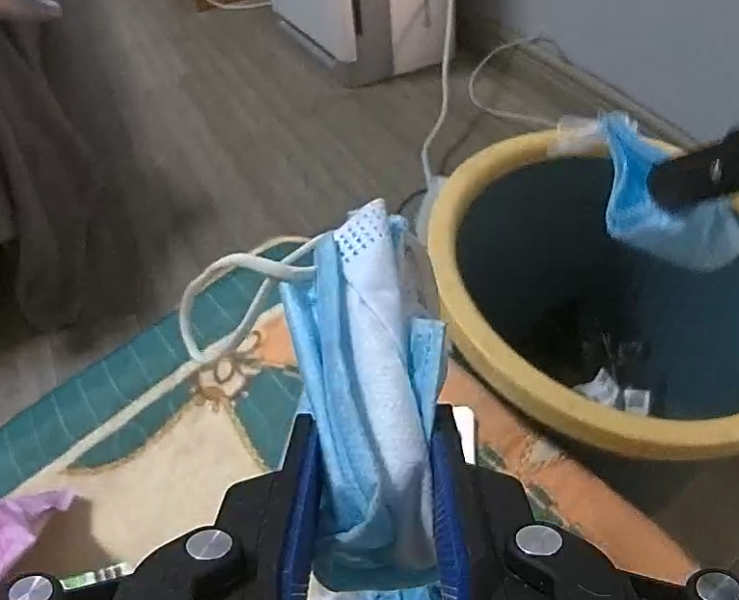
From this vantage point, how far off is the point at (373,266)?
13.1 centimeters.
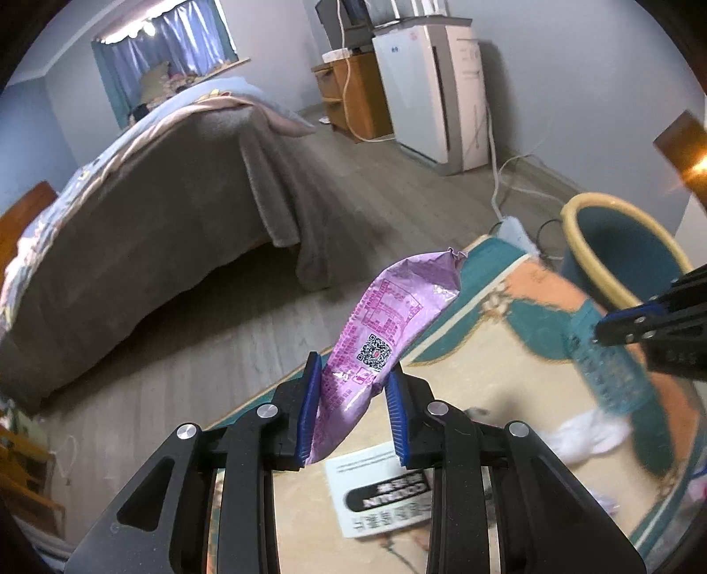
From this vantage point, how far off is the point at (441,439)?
6.6 centimeters.
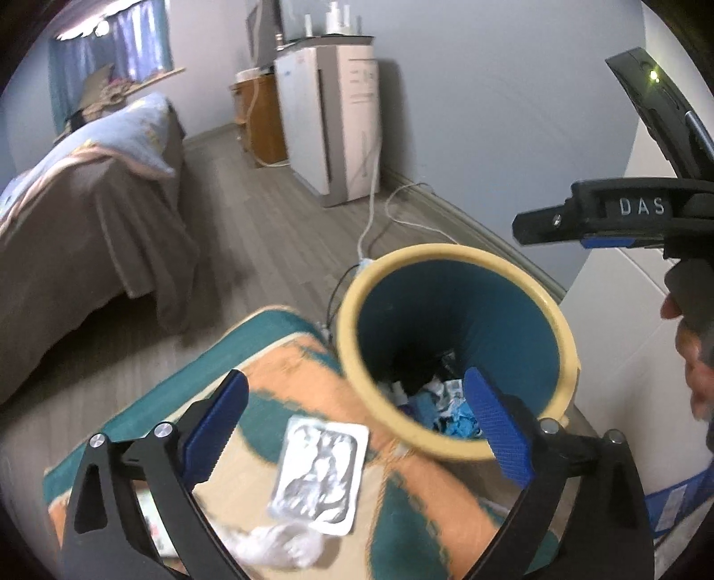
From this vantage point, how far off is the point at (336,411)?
22.7 centimeters.
